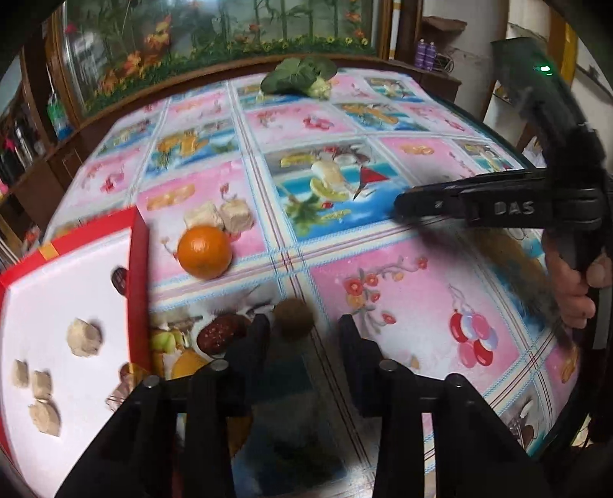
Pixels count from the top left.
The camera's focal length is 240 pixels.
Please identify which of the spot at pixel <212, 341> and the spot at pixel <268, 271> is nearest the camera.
the spot at pixel <212, 341>
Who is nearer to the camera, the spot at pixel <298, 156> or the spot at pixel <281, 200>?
the spot at pixel <281, 200>
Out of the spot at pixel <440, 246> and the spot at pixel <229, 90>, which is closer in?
the spot at pixel <440, 246>
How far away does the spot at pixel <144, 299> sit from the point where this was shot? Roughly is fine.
around 0.12 m
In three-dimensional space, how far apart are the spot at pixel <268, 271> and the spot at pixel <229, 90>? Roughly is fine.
around 0.40 m
